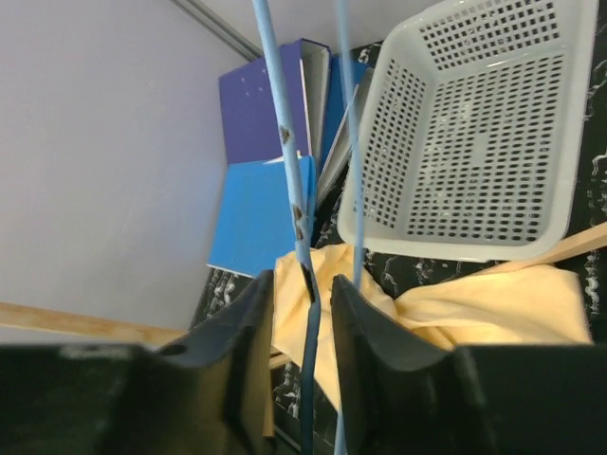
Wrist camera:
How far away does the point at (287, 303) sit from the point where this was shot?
58.9 centimetres
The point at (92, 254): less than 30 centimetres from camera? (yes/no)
No
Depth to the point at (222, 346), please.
7.6 centimetres
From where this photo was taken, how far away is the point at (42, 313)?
44.0 centimetres
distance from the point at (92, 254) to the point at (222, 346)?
78.6 centimetres
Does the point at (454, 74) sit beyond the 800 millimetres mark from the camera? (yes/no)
No
